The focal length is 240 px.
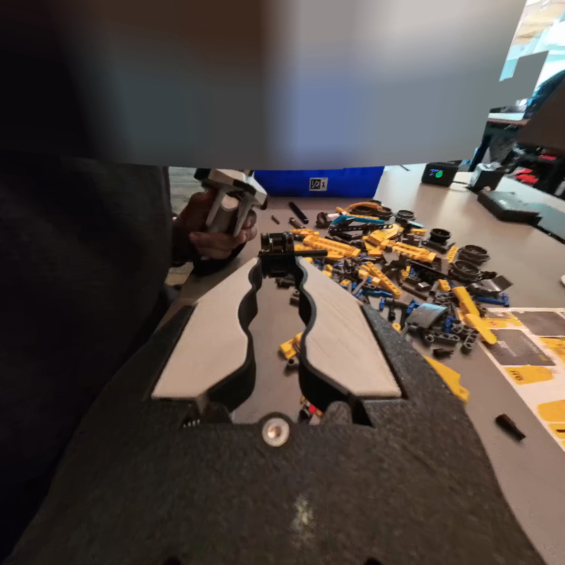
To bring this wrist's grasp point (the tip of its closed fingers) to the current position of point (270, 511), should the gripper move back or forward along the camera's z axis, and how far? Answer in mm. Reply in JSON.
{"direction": "back", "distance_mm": 111}

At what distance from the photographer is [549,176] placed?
193.8cm

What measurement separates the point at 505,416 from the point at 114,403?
0.244m

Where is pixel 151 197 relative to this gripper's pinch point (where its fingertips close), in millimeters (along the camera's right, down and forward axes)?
(-124, -65, 70)

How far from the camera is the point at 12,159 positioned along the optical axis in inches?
4.94

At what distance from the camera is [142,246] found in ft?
0.707

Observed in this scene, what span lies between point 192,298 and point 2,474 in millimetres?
180

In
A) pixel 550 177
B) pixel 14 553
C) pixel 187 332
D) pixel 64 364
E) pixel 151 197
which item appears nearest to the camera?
pixel 14 553

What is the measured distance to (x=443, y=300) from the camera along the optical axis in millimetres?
271

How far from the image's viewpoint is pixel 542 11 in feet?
13.979

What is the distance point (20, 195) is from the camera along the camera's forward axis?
128mm

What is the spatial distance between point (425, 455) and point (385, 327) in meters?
0.040

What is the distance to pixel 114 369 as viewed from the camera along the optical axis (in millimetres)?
198

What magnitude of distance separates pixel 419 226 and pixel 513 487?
370mm

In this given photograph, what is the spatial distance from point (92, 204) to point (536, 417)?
0.362m

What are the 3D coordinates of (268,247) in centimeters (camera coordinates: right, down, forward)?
(-0.9, -2.2, 14.5)

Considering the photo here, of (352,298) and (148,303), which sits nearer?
(352,298)

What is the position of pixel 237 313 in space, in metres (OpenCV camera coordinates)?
(-0.017, 0.012, 0.090)

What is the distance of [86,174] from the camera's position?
6.35 inches

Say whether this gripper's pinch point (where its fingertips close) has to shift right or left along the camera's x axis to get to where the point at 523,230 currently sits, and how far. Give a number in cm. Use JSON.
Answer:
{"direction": "right", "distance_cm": 43.9}

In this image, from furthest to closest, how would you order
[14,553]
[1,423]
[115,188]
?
[115,188] > [1,423] > [14,553]

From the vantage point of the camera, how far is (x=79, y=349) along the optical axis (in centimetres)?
16.4

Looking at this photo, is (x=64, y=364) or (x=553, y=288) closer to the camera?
(x=64, y=364)

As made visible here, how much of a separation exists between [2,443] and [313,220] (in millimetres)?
446

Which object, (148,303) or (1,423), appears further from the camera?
(148,303)

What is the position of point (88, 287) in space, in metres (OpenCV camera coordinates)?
(-0.136, 0.004, 0.167)

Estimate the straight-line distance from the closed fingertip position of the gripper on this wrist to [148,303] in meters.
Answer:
0.161
